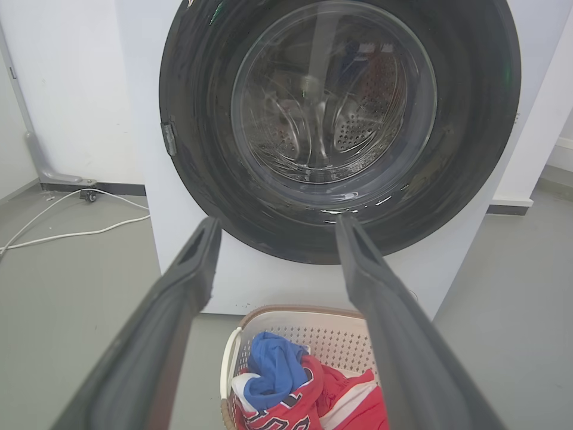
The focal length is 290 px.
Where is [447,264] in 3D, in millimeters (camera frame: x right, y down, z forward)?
(322, 100, 586)

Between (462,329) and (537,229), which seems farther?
(537,229)

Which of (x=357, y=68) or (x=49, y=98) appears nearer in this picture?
(x=357, y=68)

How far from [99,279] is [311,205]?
0.64 metres

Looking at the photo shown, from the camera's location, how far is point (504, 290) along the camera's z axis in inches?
32.89

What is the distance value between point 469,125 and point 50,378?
858 millimetres

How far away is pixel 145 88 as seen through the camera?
41.4 centimetres

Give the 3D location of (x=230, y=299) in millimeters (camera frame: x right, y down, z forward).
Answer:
(-123, 185, 642)

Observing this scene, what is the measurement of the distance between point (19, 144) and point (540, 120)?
1.86 m

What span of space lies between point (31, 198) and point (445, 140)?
1.41 metres

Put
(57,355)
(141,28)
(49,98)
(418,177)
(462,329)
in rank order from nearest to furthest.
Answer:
1. (141,28)
2. (418,177)
3. (57,355)
4. (462,329)
5. (49,98)

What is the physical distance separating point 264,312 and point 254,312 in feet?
0.07

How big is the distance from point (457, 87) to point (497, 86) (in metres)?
0.05

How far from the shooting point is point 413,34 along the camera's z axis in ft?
1.21

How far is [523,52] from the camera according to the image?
0.38 metres

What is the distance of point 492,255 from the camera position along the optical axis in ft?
3.18

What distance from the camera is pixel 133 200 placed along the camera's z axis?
1.15m

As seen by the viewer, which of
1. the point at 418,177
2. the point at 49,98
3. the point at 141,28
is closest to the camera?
the point at 141,28

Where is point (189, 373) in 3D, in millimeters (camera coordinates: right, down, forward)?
(-194, 316, 581)

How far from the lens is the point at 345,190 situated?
1.742ft

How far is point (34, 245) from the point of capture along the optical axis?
34.77 inches

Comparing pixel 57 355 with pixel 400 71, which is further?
pixel 57 355

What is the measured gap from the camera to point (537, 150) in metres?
1.06
